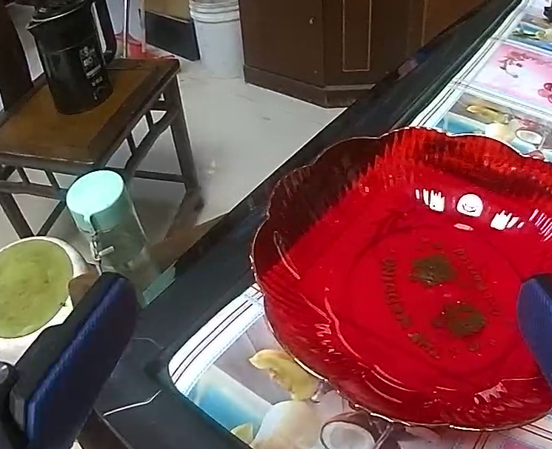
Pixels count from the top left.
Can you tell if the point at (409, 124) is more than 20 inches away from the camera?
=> No
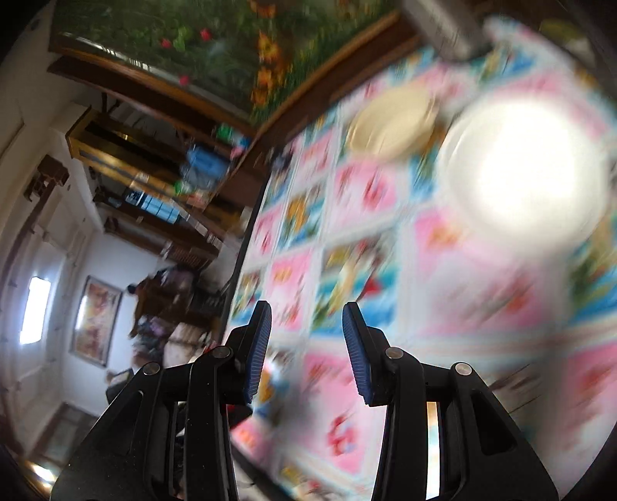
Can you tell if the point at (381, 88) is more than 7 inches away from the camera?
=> Yes
